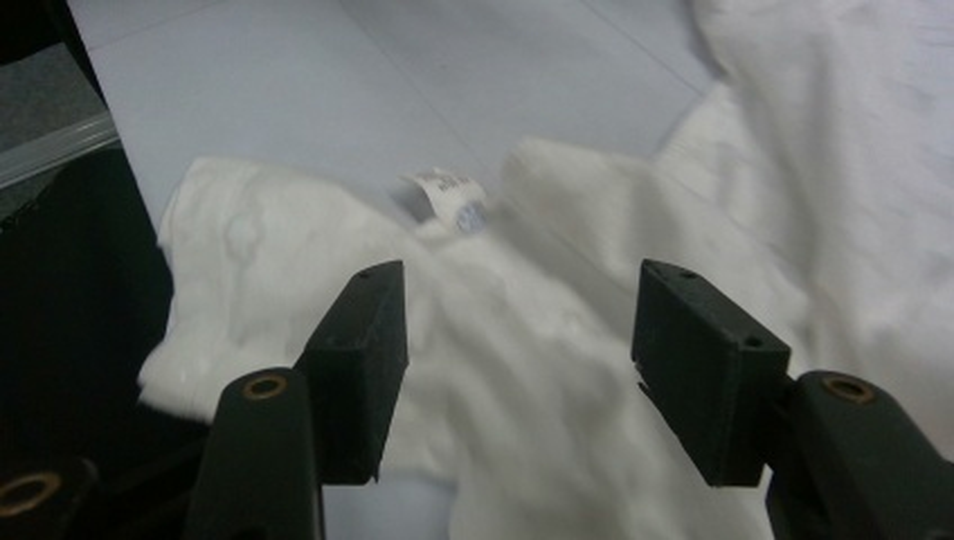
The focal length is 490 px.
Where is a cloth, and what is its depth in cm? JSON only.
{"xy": [790, 199], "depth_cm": 16.9}
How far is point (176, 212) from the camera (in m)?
0.158
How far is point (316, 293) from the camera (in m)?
0.150
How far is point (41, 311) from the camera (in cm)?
23.3
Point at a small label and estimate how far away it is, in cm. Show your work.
Position in the image: (455, 192)
Opposite edges: (434, 209), (472, 178)
Size in the image = √((472 - 434)² + (209 - 178)²) = 49 px
Actual size ≈ 1.8 cm
Depth = focal length · actual size / size in the image = 490 · 1.8 / 49 = 18.0 cm
